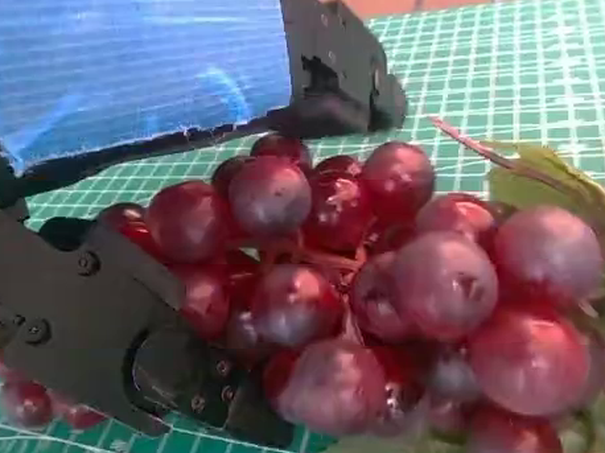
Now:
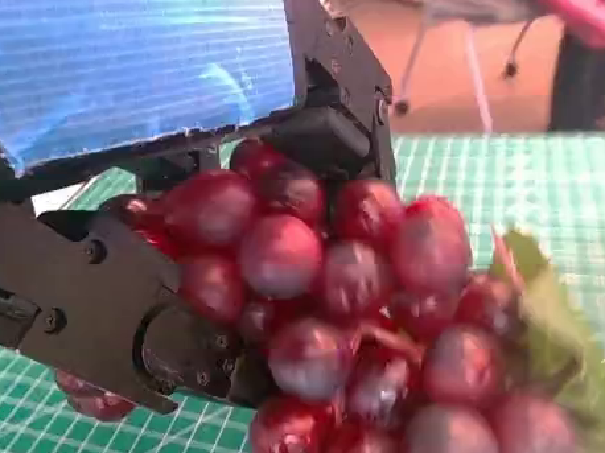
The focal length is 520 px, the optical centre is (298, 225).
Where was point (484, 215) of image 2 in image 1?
[524, 73]
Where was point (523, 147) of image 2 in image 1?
[560, 6]
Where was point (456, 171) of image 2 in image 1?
[487, 35]
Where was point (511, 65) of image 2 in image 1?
out of view
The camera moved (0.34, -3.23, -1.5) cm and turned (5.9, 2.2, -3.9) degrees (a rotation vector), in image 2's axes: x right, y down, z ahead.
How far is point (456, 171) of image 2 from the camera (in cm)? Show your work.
Match in image 1: (487, 35)
Lens distortion: small
Corrected for the turn = (487, 35) rotated by (-5.9, -2.2, 3.9) degrees = (470, 108)
Shift in y = 108 - 171 = -63 px
Pixels from centre = 108 - 225 = -117 px
Depth = (focal length * move down - pixels from centre * move ahead) / shift = (520 * (-3.23) - (-117) * (-1.5)) / (-63) = (-1679.6 - 175.5) / (-63) = -1855.1 / (-63) = 29.4 cm
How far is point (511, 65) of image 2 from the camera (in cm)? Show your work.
Match in image 1: out of view, so can't triangulate
Estimated depth: about 228.0 cm
